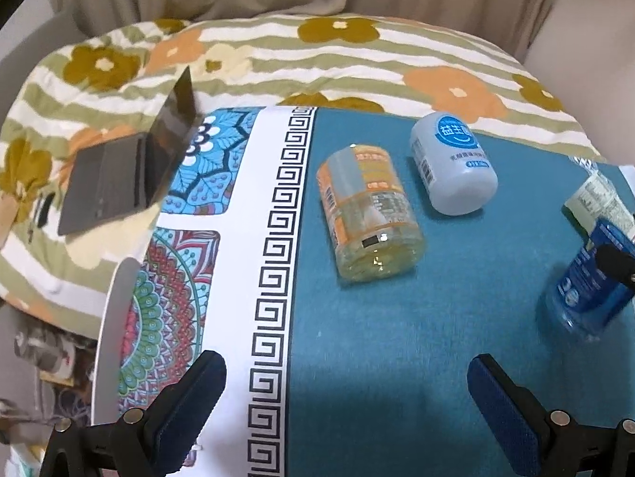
If this photo were converted to a disparity image with closer points shown lighter, which would be lighter, the laptop or the yellow-orange cup near [374, 213]?
A. the yellow-orange cup B. the laptop
Answer: A
If x-coordinates increased from the right edge toward the left edge, would the laptop have a higher x-coordinate than the yellow-orange cup near [374, 213]?
A. no B. yes
Answer: B
With two side-by-side cameras at this spot, which would have the smaller pixel offset between views: the laptop or the white-blue cup near [453, 163]?
A. the laptop B. the white-blue cup
Answer: A
In a mirrored, selfie-style preview of this shot, which way from the yellow-orange cup near [374, 213] is the laptop: left or right?
A. left B. right
Answer: B
To remove the white-blue cup near [453, 163] from the shot by discarding one half, right or left, which half goes?
A. right B. left
Answer: A
